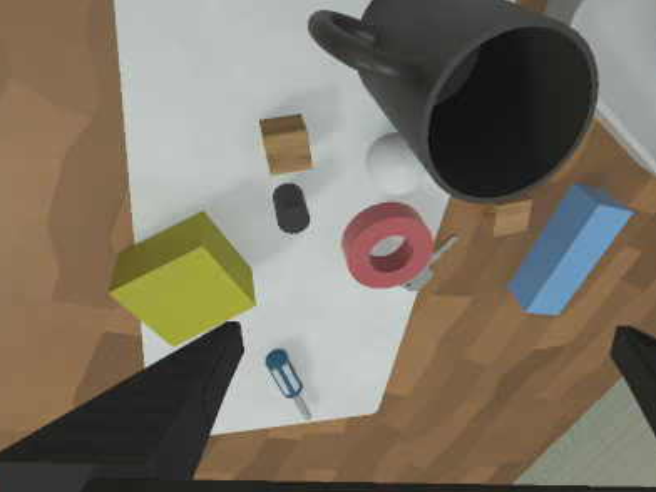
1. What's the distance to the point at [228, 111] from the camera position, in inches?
10.3 inches
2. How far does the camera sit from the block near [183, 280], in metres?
0.280 metres
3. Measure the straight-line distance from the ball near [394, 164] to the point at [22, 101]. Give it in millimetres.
184 millimetres
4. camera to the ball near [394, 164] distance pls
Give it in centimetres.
26.1 centimetres
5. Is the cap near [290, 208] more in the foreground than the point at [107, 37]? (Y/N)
N
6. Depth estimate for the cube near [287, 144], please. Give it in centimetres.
25.5 centimetres
